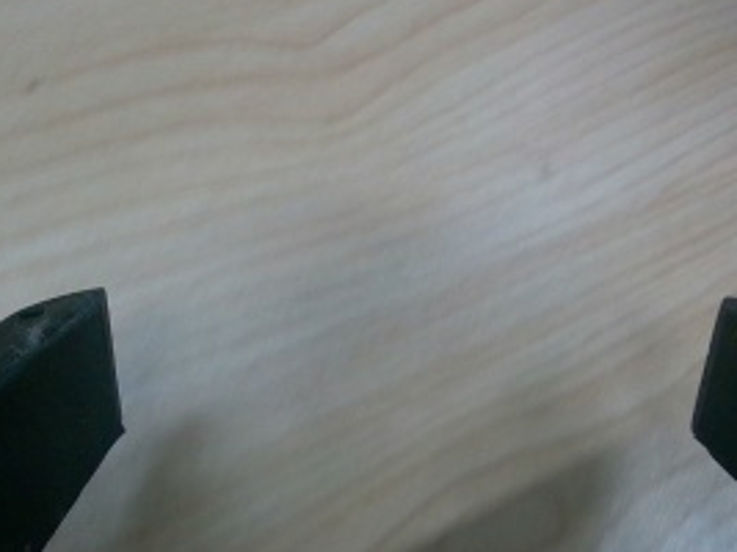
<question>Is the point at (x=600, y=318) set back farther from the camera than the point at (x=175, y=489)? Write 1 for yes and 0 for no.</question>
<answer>1</answer>
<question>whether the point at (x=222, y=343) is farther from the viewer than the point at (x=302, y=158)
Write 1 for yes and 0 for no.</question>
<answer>0</answer>
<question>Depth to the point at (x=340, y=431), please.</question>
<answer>~110 millimeters</answer>
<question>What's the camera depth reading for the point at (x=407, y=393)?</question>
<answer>~114 millimeters</answer>
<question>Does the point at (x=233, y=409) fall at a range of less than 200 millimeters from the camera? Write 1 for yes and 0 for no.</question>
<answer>1</answer>
